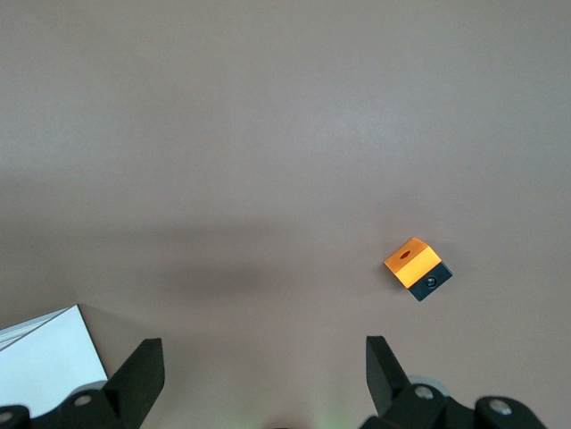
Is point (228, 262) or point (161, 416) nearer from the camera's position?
point (228, 262)

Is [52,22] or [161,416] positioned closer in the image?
[52,22]

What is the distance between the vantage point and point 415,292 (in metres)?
0.561

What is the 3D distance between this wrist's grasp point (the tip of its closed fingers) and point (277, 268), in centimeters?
47.6

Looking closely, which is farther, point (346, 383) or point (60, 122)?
point (346, 383)

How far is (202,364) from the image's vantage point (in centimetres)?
67.2

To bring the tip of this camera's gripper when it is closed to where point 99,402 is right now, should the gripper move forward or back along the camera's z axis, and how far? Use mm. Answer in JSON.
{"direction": "back", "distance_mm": 59}

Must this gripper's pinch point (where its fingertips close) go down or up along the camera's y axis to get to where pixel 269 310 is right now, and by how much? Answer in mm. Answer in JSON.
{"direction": "down", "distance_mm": 119}

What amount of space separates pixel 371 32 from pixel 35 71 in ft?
1.922

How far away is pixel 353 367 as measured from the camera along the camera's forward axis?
0.664 metres

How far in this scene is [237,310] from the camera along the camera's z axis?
0.653 m

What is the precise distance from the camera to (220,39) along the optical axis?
22.93 inches

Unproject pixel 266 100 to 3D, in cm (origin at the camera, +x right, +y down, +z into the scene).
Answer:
(-3.7, -19.9, 59.5)

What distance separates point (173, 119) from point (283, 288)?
0.362 meters

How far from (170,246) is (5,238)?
0.315 meters

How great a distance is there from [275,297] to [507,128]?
506mm

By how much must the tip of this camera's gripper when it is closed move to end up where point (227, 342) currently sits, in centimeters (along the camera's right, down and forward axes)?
(-10.4, 18.4, 50.0)

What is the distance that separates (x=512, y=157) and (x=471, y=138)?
3.17 inches

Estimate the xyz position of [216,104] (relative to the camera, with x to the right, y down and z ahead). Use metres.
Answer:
(-0.124, -0.194, 0.599)

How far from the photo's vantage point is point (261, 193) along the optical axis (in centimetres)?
61.9

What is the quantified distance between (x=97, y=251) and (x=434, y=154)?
639 mm

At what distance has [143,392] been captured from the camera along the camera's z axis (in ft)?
0.440

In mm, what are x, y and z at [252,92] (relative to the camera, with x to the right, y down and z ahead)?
(-60, -212, 594)

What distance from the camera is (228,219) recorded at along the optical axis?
628mm

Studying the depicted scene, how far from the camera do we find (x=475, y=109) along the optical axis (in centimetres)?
58.6
